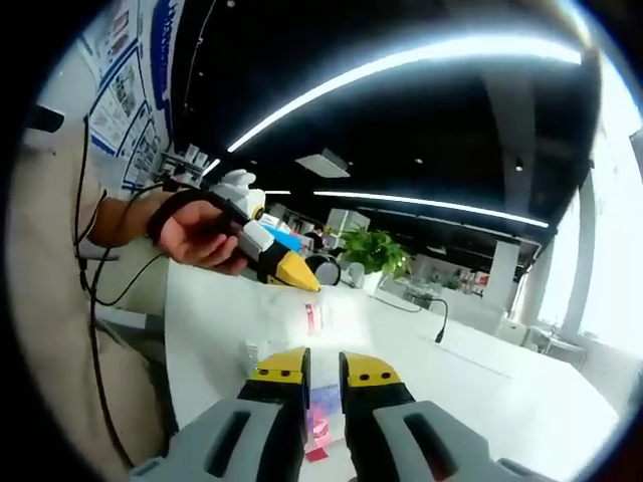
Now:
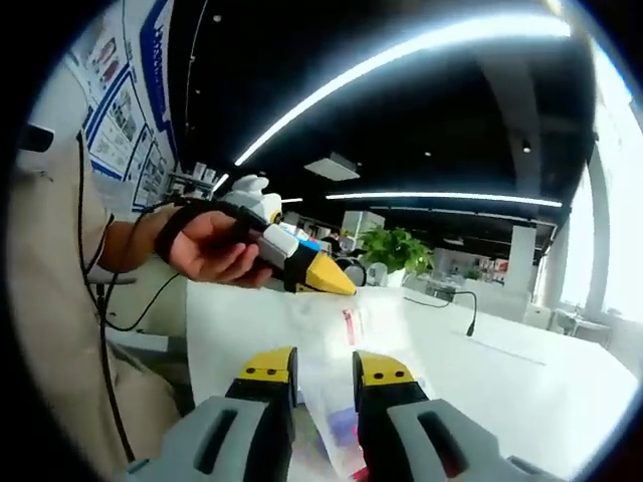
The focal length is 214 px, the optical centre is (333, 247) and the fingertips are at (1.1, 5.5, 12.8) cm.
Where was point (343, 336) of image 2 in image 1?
[304, 328]
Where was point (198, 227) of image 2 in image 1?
[186, 214]
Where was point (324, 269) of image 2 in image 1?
[292, 266]
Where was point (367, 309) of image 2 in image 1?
[328, 306]
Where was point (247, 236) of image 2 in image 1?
[229, 228]
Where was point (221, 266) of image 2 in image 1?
[204, 252]
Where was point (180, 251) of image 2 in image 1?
[168, 235]
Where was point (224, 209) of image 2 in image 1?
[212, 200]
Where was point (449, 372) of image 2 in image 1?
[414, 375]
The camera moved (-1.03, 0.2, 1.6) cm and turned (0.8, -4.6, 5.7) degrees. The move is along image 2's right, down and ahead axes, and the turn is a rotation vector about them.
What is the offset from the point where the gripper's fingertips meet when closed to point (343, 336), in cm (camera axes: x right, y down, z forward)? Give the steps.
Match in image 1: (304, 328)
Lens distortion: too large to triangulate
Depth ≈ 16.7 cm
Right of the camera ≈ 0.8 cm
Down from the camera ≈ 7.5 cm
Offset = (right, down, depth) - fingertips = (0.8, 7.5, 16.7) - (1.1, 5.5, 12.8) = (-0.3, 2.0, 3.9) cm
If I closed now, would that point be between the fingertips? no
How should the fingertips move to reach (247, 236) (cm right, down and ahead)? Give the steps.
Match in image 1: (229, 228)
Lens distortion: small
Without the rotation = (229, 228) rotated by (-0.8, 4.6, -5.7) degrees = (248, 241)
Parallax in y = 241 - 236 = 5 px, too small to triangulate
Depth ≈ 19.9 cm
Right of the camera ≈ -8.5 cm
Down from the camera ≈ -1.1 cm
Offset = (right, down, depth) - fingertips = (-8.5, -1.1, 19.9) - (1.1, 5.5, 12.8) = (-9.6, -6.6, 7.1) cm
If I closed now, would that point be between the fingertips? no
